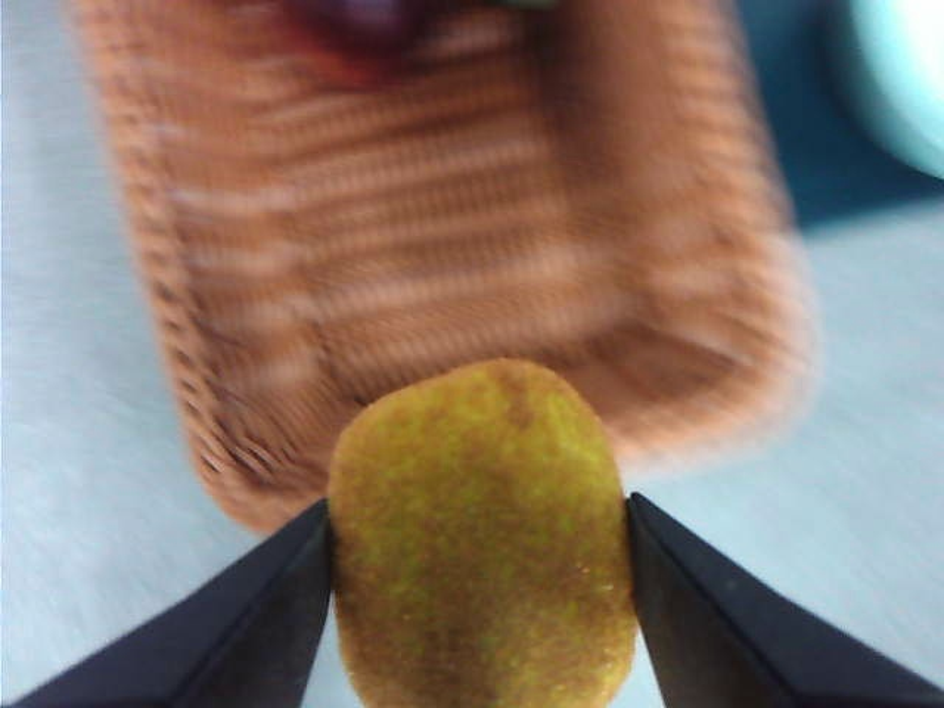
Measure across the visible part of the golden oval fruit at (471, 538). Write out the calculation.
Physical size ≈ 4.8 cm
Edge pixels: (336, 549), (624, 527)
Size in the image = √((624 - 336)² + (549 - 527)²) = 289 px
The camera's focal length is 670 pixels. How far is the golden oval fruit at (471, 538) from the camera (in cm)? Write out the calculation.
Distance = focal length · physical size / size in the image = 670 · 4.8 / 289 = 11.1 cm
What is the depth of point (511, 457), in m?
0.11
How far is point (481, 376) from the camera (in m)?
0.12
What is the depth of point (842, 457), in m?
0.27
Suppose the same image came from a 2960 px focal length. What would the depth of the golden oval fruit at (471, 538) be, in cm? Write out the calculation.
Distance = focal length · physical size / size in the image = 2960 · 4.8 / 289 = 49.2 cm
